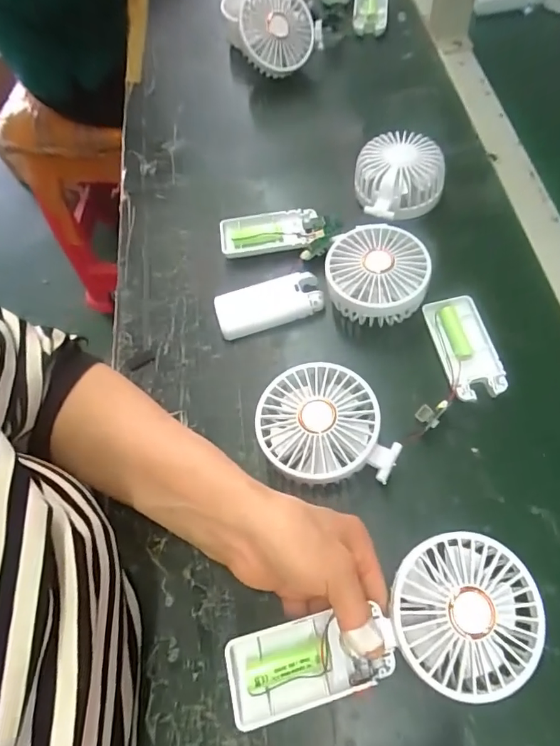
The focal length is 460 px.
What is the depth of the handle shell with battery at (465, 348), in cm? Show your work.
Edge pixels: (456, 297), (494, 397)
Real span: about 9.0 cm
Span in the image = sqrt((494 - 456)^2 + (397 - 297)^2) = 107 px
Distance from the camera = focal length * real span / span in the image = 460 * 9.0 / 107 = 38.7 cm
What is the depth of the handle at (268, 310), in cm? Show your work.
Edge pixels: (217, 321), (320, 290)
Real span: about 9.5 cm
Span in the image = sqrt((320 - 217)^2 + (321 - 290)^2) = 108 px
Distance from the camera = focal length * real span / span in the image = 460 * 9.5 / 108 = 40.5 cm
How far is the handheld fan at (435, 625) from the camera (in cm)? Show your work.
Edge pixels: (224, 649), (545, 611)
Real span: about 19.0 cm
Span in the image = sqrt((545 - 224)^2 + (649 - 611)^2) = 323 px
Distance from the camera = focal length * real span / span in the image = 460 * 19.0 / 323 = 27.1 cm
